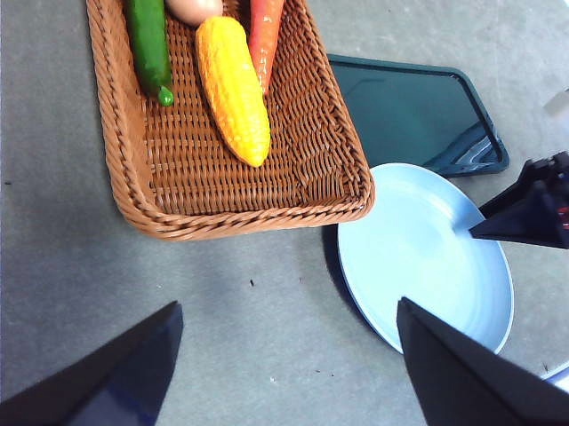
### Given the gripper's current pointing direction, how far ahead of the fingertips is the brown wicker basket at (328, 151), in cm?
24.3

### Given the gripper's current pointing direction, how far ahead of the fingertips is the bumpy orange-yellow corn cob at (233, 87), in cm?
23.3

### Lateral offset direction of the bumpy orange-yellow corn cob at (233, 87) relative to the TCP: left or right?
left

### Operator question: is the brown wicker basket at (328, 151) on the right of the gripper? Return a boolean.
true

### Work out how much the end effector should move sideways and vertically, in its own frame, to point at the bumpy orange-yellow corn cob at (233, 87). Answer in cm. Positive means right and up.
-4.7, 5.2

